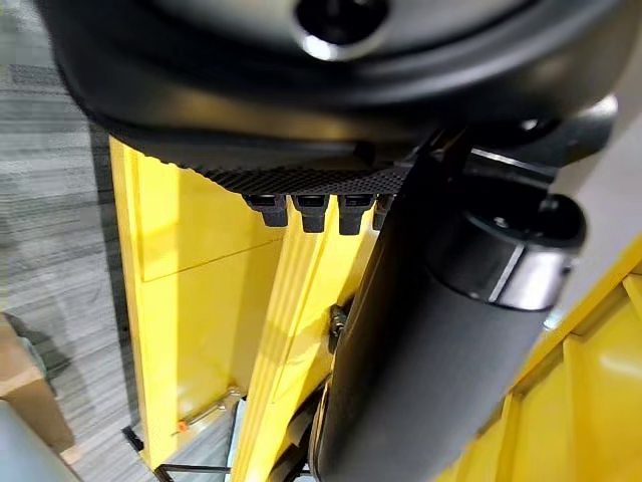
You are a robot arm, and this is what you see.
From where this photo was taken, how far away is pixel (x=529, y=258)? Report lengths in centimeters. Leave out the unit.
4.9
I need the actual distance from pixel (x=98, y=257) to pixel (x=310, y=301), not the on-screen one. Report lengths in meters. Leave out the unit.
0.646
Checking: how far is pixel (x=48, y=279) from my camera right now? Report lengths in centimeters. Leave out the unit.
68.7
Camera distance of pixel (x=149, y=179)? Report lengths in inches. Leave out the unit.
21.7
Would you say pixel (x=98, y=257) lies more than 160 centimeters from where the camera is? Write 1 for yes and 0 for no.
0
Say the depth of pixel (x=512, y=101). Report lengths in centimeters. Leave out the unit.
4.5
